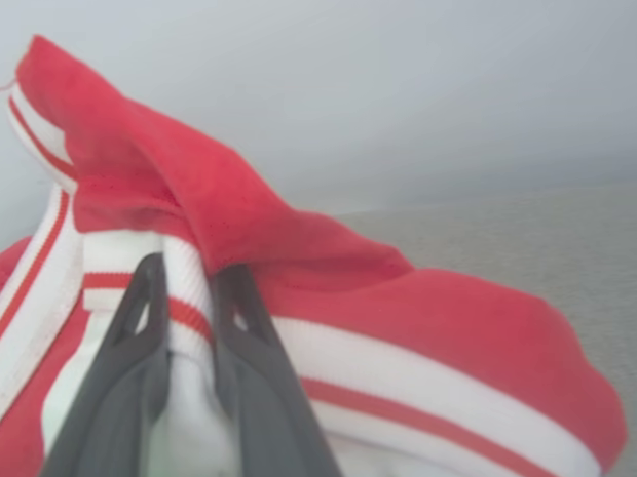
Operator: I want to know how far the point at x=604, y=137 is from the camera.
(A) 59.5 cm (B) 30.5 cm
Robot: A
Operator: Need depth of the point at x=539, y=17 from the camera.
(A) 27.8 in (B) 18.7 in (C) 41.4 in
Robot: B
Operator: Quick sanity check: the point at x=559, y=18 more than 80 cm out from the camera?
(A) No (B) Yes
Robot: A
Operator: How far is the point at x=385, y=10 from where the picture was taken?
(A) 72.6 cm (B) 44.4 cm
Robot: B
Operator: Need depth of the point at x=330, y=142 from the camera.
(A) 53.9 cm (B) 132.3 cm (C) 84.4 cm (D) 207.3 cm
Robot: A
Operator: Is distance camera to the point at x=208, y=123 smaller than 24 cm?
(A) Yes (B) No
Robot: B
